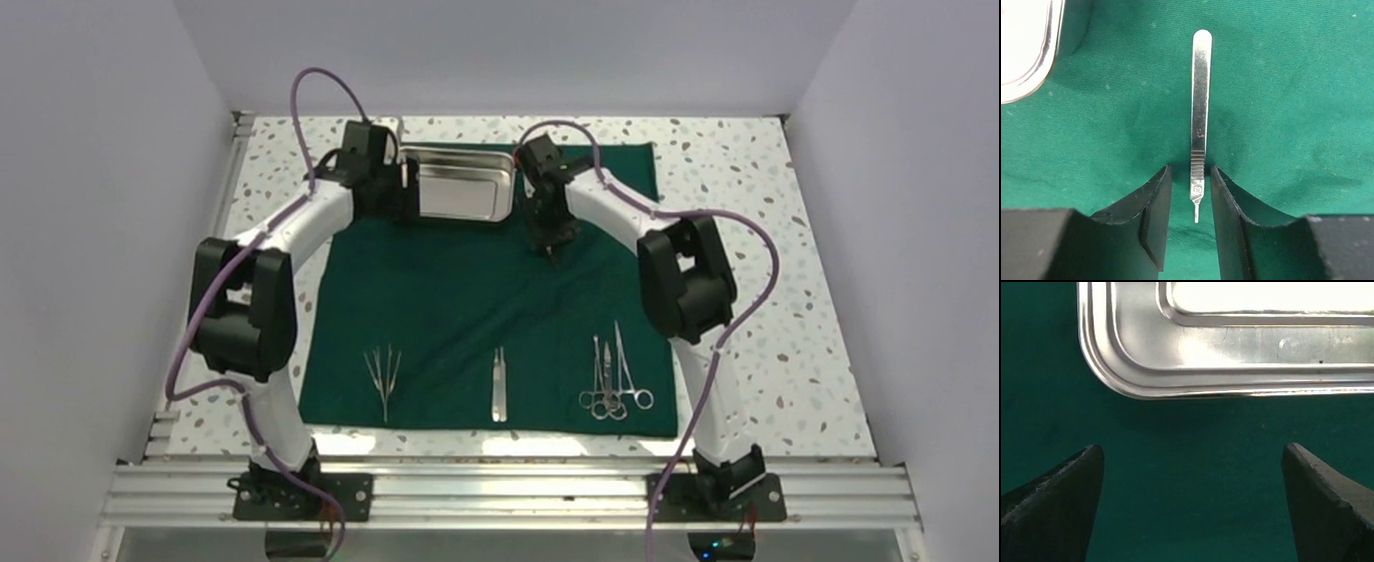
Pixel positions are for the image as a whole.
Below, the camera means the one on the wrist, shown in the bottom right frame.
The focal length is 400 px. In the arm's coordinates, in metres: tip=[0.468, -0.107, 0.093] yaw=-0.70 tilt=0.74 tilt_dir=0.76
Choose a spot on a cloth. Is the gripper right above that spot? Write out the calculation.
Cloth: pixel (1003, 339)
Spot straight below the gripper: (1186, 413)
Offset right in the picture ≈ -0.094 m
Offset up in the picture ≈ 0.040 m
Picture right, in the arm's axes = (cos(yaw), sin(yaw)) = (cos(-0.70), sin(-0.70)) = (0.765, -0.644)
Picture up, in the arm's axes = (-sin(yaw), cos(yaw)) = (0.644, 0.765)
Move = offset right * picture right + offset up * picture up = -0.094 * (0.765, -0.644) + 0.040 * (0.644, 0.765) = (-0.046, 0.091) m
Target = tip + move = (0.468, -0.107) + (-0.046, 0.091) = (0.422, -0.016) m
Length of the move = sqrt((-0.046)^2 + 0.091^2) = 0.102 m
Lined up (within 0.02 m)? 0.102 >= 0.02, so no
